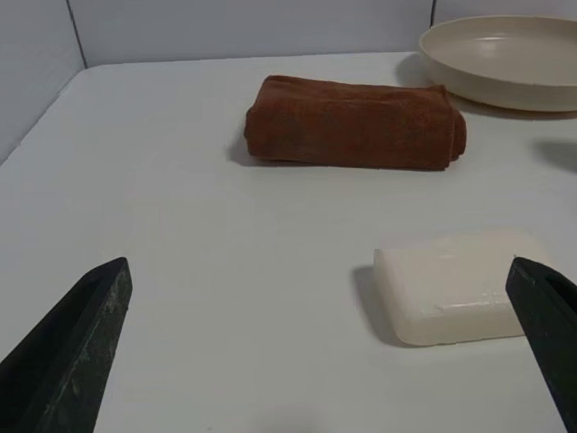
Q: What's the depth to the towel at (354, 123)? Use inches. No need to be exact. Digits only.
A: 15
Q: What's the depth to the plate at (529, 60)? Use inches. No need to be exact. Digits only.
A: 21
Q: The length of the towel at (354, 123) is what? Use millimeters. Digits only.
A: 161
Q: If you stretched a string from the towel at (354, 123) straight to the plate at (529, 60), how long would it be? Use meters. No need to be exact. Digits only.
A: 0.28
